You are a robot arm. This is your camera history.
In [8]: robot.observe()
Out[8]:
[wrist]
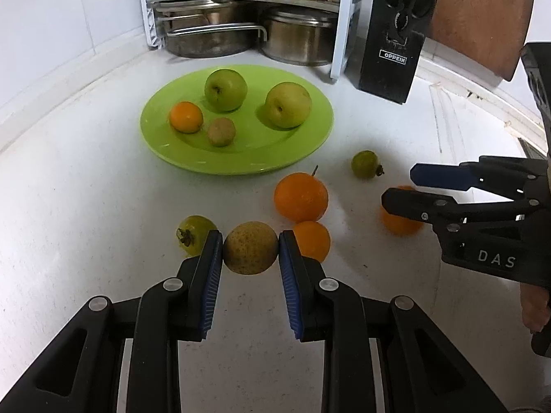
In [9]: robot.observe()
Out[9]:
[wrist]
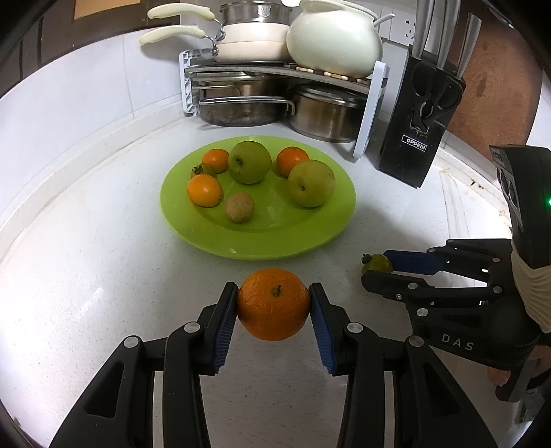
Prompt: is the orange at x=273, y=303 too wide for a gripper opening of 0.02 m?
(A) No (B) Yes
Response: (B) Yes

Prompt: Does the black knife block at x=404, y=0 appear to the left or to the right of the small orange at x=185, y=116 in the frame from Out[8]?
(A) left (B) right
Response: (B) right

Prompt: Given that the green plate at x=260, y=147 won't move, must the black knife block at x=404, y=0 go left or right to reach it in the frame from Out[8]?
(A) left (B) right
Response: (A) left

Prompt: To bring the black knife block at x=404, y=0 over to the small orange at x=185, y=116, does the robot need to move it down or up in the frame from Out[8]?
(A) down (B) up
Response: (A) down

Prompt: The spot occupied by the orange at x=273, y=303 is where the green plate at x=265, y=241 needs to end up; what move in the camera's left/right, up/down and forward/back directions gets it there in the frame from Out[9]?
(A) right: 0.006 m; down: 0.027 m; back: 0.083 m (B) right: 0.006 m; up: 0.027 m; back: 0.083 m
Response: (A) right: 0.006 m; down: 0.027 m; back: 0.083 m

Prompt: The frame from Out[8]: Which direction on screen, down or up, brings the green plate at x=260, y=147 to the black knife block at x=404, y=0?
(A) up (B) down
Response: (A) up

